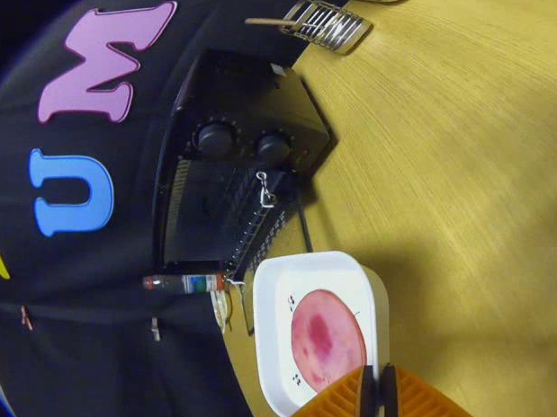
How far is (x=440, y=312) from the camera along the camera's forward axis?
17.5 centimetres

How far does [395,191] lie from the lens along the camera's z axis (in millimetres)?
238

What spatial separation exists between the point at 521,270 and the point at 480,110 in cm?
14.0

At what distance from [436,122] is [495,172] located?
75 millimetres

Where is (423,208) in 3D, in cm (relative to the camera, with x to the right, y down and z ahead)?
(11.1, -0.2, 20.4)

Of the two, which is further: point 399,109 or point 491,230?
point 399,109

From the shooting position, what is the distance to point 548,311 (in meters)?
0.103

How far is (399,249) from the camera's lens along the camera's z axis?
0.719 feet

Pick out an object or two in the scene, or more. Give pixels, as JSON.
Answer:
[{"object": "wooden handle", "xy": [271, 22]}, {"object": "black toaster oven", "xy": [231, 177]}, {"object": "thin tube", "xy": [186, 283]}, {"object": "white square plate", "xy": [274, 294]}]

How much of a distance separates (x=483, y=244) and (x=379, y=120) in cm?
17.6

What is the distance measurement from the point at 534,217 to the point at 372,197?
151 mm

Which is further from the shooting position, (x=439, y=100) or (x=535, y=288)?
(x=439, y=100)

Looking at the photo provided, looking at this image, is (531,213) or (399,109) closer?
(531,213)

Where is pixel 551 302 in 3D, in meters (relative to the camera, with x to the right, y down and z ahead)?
(0.153, 0.061, 0.103)

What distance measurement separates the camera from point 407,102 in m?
0.236

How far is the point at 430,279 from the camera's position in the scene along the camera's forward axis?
0.188 metres

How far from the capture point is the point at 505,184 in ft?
0.475

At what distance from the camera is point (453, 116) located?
7.42 inches
